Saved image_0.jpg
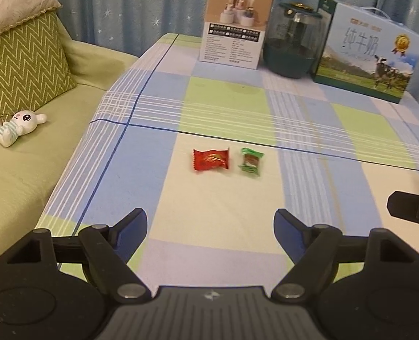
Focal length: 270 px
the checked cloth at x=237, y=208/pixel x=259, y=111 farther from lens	pixel x=259, y=111
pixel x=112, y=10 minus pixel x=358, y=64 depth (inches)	17
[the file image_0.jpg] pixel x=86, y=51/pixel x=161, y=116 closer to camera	pixel x=161, y=116
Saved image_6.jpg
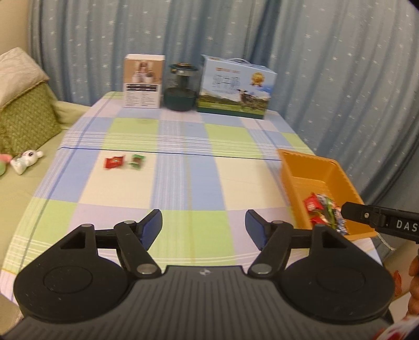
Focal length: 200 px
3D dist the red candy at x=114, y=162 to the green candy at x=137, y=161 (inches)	2
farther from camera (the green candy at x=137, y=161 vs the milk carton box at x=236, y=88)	milk carton box
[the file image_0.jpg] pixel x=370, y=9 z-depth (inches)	22
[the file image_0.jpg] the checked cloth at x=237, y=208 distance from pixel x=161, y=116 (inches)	8
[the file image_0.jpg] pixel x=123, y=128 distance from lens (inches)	15
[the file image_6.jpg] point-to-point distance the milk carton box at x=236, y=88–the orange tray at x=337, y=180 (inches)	18
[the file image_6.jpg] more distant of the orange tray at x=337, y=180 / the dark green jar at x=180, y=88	dark green jar
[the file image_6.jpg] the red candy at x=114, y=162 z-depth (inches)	16
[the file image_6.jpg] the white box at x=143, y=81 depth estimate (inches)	24
